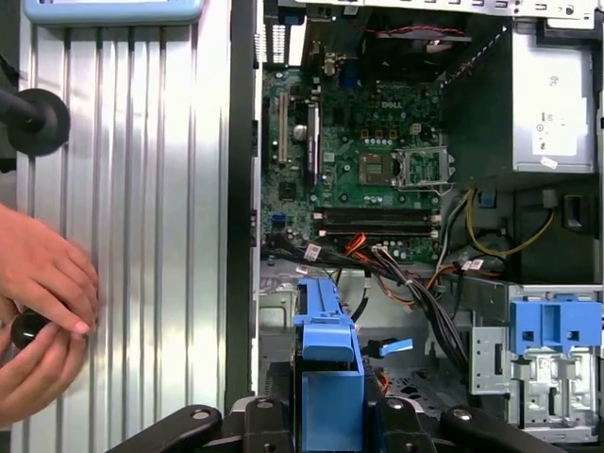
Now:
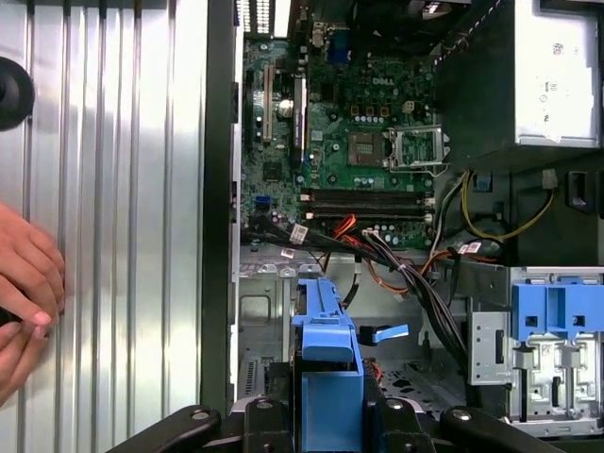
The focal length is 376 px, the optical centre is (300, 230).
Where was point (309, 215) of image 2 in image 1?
[322, 232]
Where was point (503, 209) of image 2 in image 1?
[507, 224]
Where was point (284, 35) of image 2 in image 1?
[298, 64]
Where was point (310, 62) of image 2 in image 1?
[323, 90]
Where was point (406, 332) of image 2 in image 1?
[410, 346]
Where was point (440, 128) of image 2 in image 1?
[445, 149]
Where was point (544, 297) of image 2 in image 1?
[540, 314]
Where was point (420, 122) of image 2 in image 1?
[427, 142]
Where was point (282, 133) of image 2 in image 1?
[296, 155]
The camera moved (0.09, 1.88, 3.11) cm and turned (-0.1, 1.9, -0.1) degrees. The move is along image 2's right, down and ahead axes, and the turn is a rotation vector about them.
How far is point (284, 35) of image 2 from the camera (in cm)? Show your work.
In image 1: (298, 64)
Lens distortion: small
With the camera's turn undone = (298, 64) rotated by (0.1, -1.9, 0.1) degrees = (286, 63)
Disparity in y = 63 - 35 = 28 px
Pixels from centre = 63 - 230 = -167 px
Depth = (focal length * move down - pixels from centre * move ahead) / disparity = (376 * 1.88 - (-167) * 3.11) / 28 = (706.88 - (-519.37)) / 28 = 1226.25 / 28 = 43.8 cm
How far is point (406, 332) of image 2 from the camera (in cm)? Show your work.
In image 1: (410, 346)
Lens distortion: small
With the camera's turn undone = (410, 346) rotated by (0.1, -1.9, 0.1) degrees = (396, 344)
Disparity in y = 344 - 332 = 12 px
Pixels from centre = 344 - 230 = 114 px
Depth = (focal length * move down - pixels from centre * move ahead) / disparity = (376 * 1.88 - 114 * 3.11) / 12 = (706.88 - 354.54) / 12 = 352.34 / 12 = 29.4 cm
